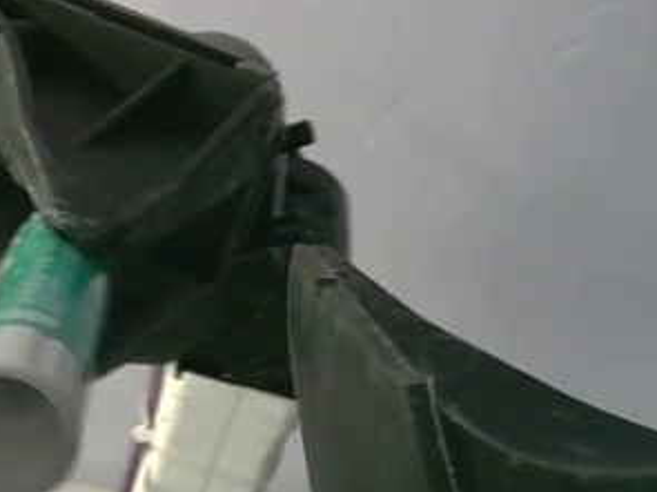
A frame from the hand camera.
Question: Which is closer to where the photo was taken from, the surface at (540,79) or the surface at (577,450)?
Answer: surface at (577,450)

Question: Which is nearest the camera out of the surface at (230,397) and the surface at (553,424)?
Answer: surface at (553,424)

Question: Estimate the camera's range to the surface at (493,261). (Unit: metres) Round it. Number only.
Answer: 0.79

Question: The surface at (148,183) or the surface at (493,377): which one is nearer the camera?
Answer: surface at (493,377)

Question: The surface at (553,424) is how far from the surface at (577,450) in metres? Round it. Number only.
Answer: 0.01

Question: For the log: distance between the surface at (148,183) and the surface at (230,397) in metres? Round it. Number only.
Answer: 0.22

